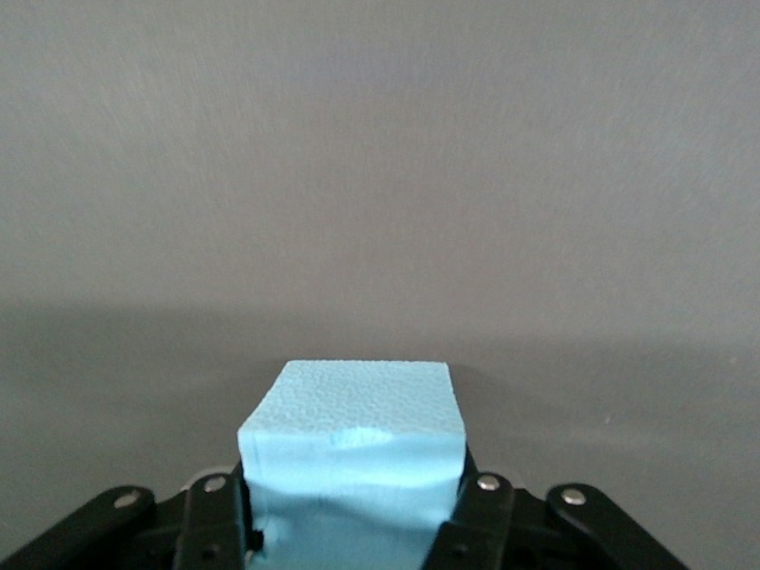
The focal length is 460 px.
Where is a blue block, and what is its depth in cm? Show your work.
Pixel: (352, 444)
Edge pixels: (244, 465), (462, 465)
Span in the image = 462 − 244 = 218 px
True span ≈ 5.6 cm
Depth = focal length × true span ÷ span in the image = 460 × 5.6 ÷ 218 = 11.8 cm
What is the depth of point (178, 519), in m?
0.11
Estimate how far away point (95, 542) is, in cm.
9.3
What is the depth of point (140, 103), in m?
0.17
